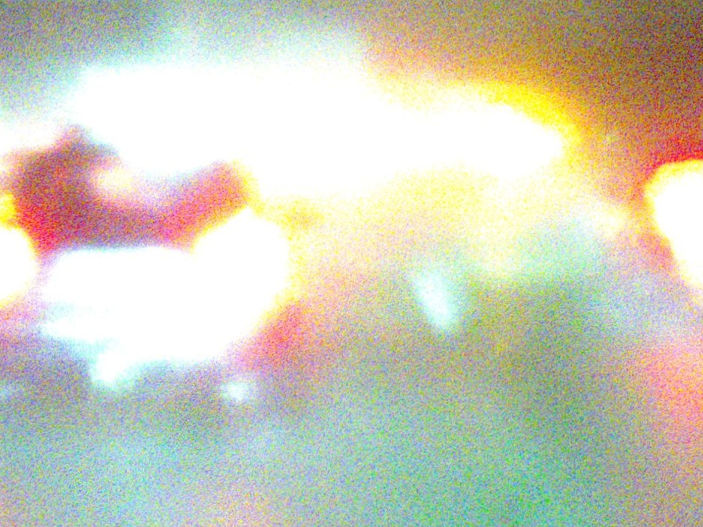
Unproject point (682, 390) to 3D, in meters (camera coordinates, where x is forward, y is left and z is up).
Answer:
(13.94, -1.78, -0.68)

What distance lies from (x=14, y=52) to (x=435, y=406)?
3.19 metres

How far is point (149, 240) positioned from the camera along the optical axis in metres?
11.5

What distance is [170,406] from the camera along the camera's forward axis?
11492 millimetres

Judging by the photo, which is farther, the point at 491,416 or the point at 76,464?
the point at 491,416

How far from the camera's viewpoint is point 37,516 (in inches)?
380

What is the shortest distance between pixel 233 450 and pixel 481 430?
141cm

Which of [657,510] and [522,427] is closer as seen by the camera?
[657,510]

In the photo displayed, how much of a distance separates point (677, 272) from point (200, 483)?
24.1 feet

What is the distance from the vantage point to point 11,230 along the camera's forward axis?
11.5m

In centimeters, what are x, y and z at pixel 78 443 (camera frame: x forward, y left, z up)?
(1159, 121, -80)

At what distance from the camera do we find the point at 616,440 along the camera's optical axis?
39.9ft

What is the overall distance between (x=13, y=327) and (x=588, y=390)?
386 centimetres

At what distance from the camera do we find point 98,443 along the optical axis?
37.6ft

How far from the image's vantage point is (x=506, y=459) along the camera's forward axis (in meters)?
11.3

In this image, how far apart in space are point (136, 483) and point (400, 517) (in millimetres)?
1461

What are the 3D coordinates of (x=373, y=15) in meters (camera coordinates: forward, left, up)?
(65.47, -0.56, 6.22)

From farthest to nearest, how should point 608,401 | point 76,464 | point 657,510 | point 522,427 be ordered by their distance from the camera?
1. point 608,401
2. point 522,427
3. point 76,464
4. point 657,510

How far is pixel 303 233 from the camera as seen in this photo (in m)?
11.5

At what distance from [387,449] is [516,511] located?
200 centimetres

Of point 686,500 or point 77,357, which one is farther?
point 77,357

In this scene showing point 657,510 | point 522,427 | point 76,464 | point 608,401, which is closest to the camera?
point 657,510

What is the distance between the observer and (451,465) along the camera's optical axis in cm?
1096
